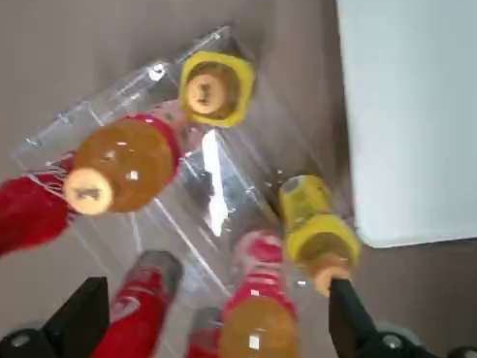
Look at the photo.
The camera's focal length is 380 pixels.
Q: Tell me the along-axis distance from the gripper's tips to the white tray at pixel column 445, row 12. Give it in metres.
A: 0.320
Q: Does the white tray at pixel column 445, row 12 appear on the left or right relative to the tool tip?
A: right
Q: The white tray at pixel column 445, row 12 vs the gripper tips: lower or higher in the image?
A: higher
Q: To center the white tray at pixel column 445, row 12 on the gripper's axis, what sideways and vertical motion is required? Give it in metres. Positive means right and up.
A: (0.246, 0.192)
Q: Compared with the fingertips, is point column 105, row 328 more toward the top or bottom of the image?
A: bottom
